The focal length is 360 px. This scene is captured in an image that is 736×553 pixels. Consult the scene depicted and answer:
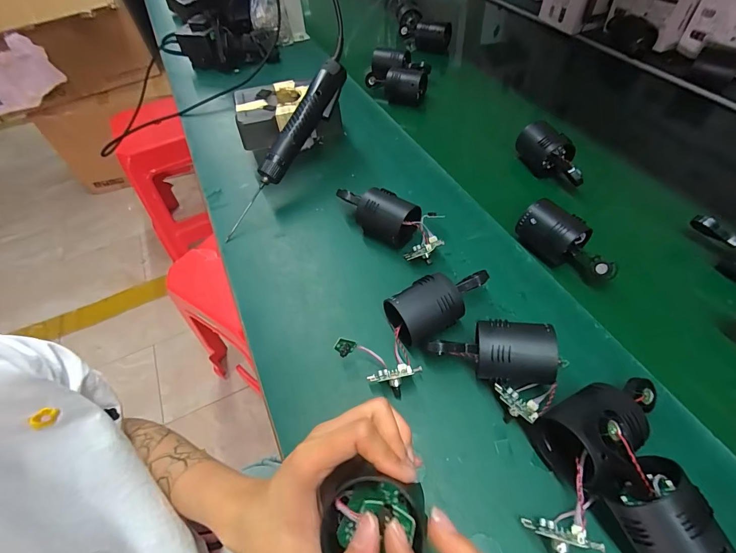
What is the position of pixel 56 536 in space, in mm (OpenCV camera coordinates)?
(-176, 147, 206)

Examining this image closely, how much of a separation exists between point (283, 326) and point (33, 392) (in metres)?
0.217

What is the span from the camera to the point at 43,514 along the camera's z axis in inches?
8.25

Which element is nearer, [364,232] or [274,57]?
[364,232]

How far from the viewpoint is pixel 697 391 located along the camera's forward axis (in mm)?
422

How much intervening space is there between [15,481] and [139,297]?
139.1 centimetres

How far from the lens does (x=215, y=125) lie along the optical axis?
690mm

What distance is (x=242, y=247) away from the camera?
0.491 m

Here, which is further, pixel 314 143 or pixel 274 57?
pixel 274 57

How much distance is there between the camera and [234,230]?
1.642 ft

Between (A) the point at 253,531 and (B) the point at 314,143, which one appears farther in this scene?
(B) the point at 314,143

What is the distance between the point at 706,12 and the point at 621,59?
0.453ft

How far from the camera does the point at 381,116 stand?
67.4 centimetres

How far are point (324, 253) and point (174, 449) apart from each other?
266 mm

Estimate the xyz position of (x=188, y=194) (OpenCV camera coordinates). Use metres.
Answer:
(-0.901, -0.414, 1.831)

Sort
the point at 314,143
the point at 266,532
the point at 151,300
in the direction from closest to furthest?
the point at 266,532 < the point at 314,143 < the point at 151,300

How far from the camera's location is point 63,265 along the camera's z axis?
60.75 inches

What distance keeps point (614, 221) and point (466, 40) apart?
93.4cm

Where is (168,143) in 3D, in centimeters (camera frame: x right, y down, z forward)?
(-64.5, -43.0, 117.9)

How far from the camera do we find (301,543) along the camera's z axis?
20.2 centimetres

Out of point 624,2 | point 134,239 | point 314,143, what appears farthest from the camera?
point 134,239

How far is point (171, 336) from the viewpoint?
1.298 metres

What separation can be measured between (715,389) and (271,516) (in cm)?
49.1
